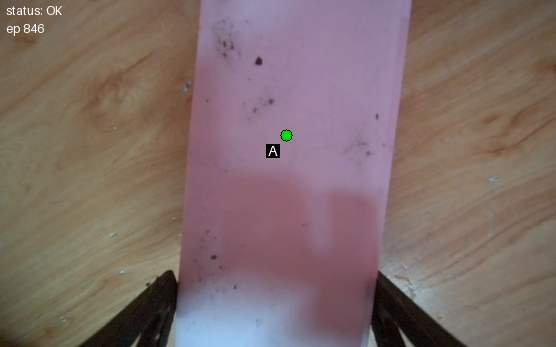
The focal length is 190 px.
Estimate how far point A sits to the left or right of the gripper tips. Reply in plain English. Relative to the jaws, the side-to-side position of point A is 0.007 m right.
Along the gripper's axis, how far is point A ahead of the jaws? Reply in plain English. Only counting the approach direction, point A is forward of the fingertip plane by 0.013 m.
